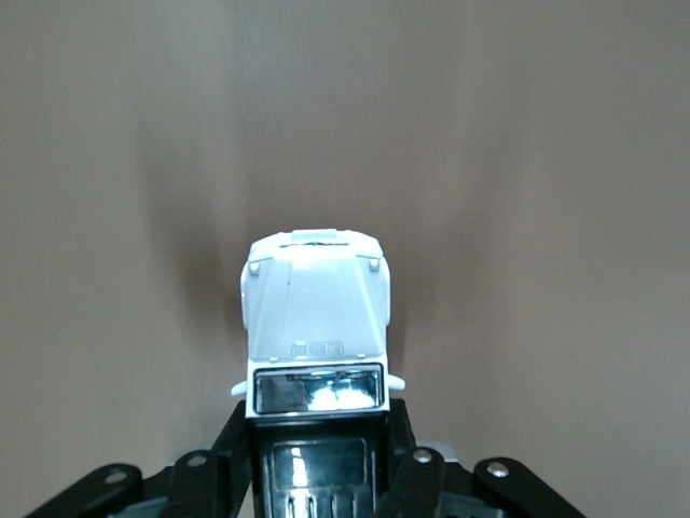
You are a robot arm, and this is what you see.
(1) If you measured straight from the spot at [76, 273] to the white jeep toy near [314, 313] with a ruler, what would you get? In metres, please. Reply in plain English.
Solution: Measured in 3D, the distance from the spot at [76, 273] to the white jeep toy near [314, 313] is 0.089 m.
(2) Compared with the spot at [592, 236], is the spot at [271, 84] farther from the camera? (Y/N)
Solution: N
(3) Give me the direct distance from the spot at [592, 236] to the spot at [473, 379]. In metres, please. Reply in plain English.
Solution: The segment joining the spot at [592, 236] and the spot at [473, 379] has a length of 0.077 m.
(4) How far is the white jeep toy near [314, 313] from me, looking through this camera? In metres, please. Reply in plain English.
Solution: From the viewpoint of this photo, the white jeep toy near [314, 313] is 0.140 m away.
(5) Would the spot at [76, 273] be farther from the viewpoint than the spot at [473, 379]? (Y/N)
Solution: N
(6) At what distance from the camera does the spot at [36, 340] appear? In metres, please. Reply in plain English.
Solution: In camera coordinates, the spot at [36, 340] has a depth of 0.153 m.
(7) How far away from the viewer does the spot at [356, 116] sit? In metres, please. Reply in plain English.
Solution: Seen from the camera, the spot at [356, 116] lies at a depth of 0.151 m.
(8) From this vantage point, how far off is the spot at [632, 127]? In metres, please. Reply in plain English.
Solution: The spot at [632, 127] lies at roughly 0.165 m from the camera.
